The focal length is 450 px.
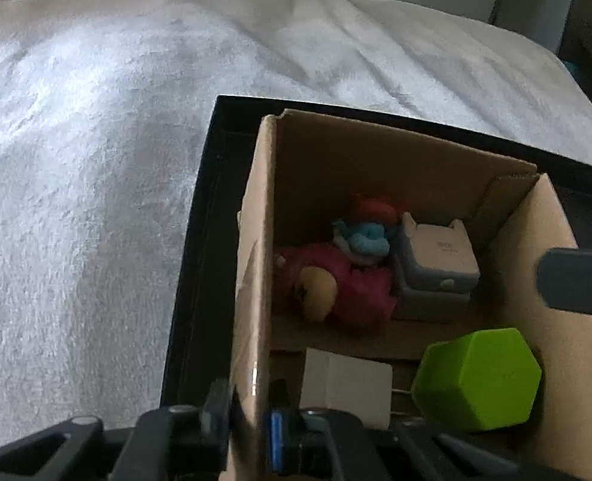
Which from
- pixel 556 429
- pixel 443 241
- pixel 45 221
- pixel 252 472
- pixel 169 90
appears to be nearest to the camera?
pixel 252 472

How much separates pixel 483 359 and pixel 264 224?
0.118 meters

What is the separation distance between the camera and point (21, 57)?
41.3 centimetres

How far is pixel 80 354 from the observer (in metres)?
0.209

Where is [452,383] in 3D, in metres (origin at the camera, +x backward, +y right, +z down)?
(-0.184, 0.072, 0.062)

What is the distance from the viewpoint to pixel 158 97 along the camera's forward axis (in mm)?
360

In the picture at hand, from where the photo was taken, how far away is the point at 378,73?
462 mm

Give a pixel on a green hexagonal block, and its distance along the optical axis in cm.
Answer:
(475, 380), 18.1 cm

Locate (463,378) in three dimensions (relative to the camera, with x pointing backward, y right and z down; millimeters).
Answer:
(-181, 75, 59)

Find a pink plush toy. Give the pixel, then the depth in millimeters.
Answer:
[337, 284], 217 millimeters

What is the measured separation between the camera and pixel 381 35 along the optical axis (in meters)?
0.515

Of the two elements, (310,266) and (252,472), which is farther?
(310,266)

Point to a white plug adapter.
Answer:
(345, 383)

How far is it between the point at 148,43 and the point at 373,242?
35.0cm

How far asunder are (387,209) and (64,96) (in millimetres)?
316

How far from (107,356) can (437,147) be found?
0.653 ft

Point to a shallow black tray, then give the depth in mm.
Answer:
[198,219], 254 mm

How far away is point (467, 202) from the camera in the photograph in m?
0.237

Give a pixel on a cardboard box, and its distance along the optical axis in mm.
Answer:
[565, 363], 178 mm

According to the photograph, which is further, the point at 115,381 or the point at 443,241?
the point at 443,241

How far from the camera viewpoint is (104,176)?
0.945ft

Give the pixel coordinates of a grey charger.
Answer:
(439, 262)

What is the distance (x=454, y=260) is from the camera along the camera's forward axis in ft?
0.739
